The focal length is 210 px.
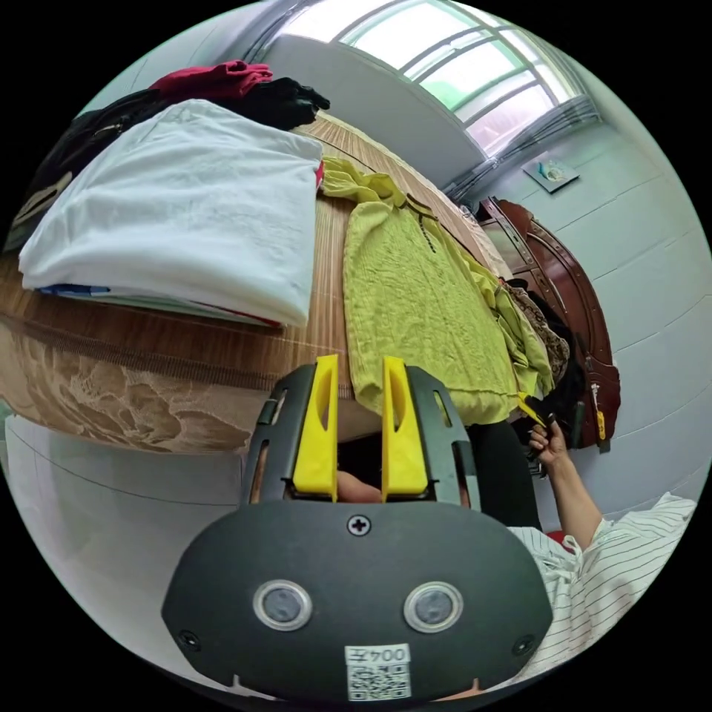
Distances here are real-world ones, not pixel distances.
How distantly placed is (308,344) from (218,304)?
113 mm

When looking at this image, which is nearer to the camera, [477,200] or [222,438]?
[222,438]

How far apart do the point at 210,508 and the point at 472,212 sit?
11.701 ft

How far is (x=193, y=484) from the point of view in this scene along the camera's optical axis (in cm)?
53.0

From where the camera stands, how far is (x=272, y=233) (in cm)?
18.1

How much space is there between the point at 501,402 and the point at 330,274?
1.843 ft

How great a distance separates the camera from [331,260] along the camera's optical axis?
0.315 metres

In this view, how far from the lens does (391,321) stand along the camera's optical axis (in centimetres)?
34.0

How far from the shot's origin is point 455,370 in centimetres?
40.4

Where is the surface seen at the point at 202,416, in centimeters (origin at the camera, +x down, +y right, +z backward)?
(5.9, -17.0, -18.3)

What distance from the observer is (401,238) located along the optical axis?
0.498 m

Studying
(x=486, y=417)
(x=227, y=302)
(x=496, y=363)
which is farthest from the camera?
(x=496, y=363)

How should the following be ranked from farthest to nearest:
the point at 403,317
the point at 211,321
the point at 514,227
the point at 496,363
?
the point at 514,227
the point at 496,363
the point at 403,317
the point at 211,321

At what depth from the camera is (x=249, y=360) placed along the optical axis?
0.637ft

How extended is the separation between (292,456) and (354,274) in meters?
0.313

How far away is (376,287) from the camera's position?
1.147 ft

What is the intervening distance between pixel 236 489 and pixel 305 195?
0.907 m

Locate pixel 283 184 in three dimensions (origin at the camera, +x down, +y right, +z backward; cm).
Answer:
(-25.1, -10.8, -22.0)

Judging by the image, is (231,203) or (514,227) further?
(514,227)

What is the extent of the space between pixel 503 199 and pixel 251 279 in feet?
11.083

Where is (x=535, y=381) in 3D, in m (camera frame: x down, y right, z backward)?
(0.090, 0.796, -0.746)

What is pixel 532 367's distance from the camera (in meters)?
0.799

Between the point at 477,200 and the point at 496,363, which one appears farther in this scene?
the point at 477,200
